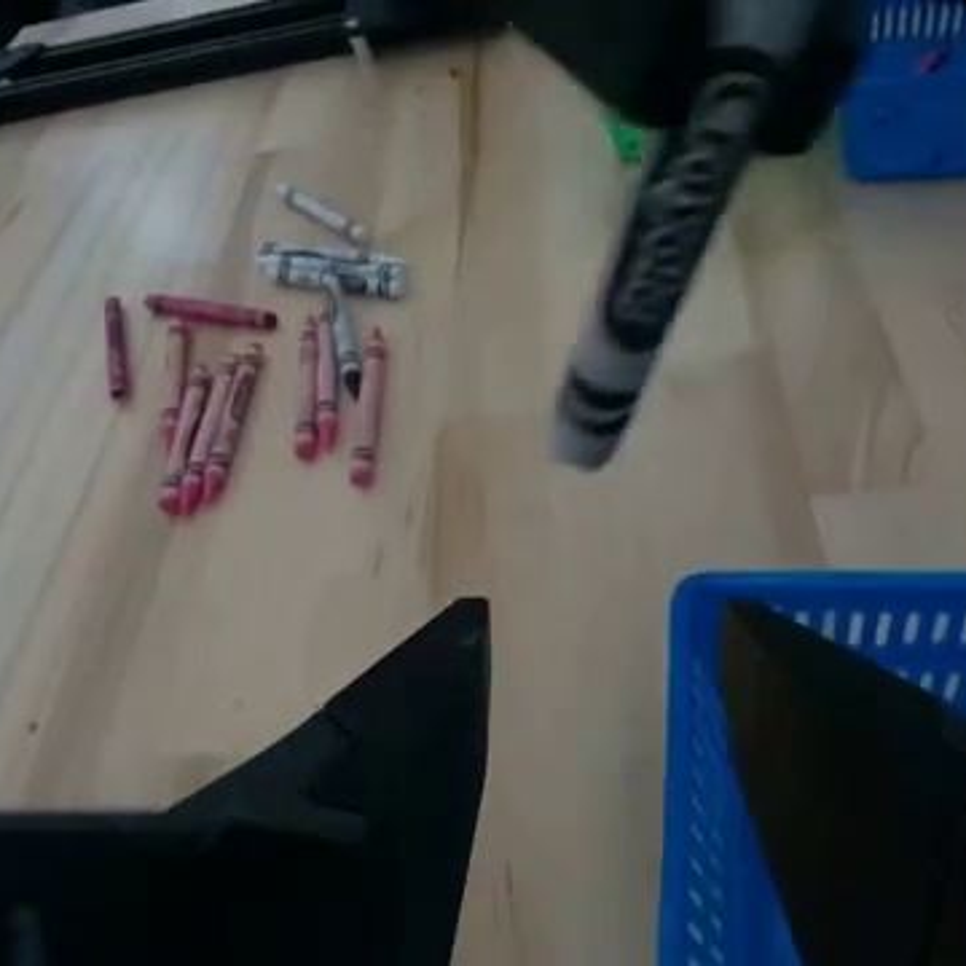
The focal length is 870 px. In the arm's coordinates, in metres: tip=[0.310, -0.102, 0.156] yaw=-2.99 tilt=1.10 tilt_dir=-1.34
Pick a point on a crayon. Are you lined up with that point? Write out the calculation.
Crayon: pixel (634, 280)
Going straight down, the gripper lands at: (663, 905)
Error right in the image ≈ 0.006 m, after correcting for the viewing angle (in raw pixels, the point is left of the landing spot)
Error up in the image ≈ 0.006 m
Image right, in the arm's axes = (cos(yaw), sin(yaw)) = (cos(-2.99), sin(-2.99)) = (-0.989, -0.151)
Image up, in the arm's axes = (-sin(yaw), cos(yaw)) = (0.151, -0.989)
Move = error right × image right + error up × image up = 0.006 × (-0.989, -0.151) + 0.006 × (0.151, -0.989) = (-0.005, -0.007) m
Target = tip + move = (0.310, -0.102) + (-0.005, -0.007) = (0.305, -0.109) m
Length of the move = √((-0.005)² + (-0.007)²) = 0.009 m
Lined up (within 0.02 m)? 0.009 < 0.02, so yes
